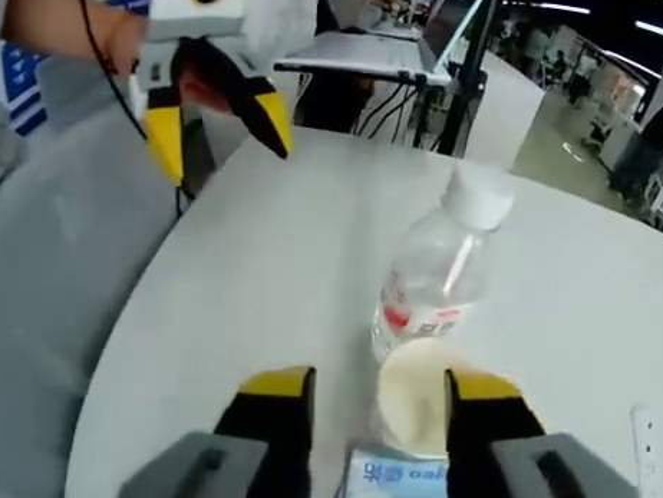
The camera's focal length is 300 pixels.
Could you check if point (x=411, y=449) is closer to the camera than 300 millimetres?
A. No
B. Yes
B.
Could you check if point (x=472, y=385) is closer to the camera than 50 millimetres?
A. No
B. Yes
A.
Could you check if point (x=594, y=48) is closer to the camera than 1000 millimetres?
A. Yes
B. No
B.
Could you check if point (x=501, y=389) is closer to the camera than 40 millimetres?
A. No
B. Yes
A.
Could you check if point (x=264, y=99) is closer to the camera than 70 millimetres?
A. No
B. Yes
A.
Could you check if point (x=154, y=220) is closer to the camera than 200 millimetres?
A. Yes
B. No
B.
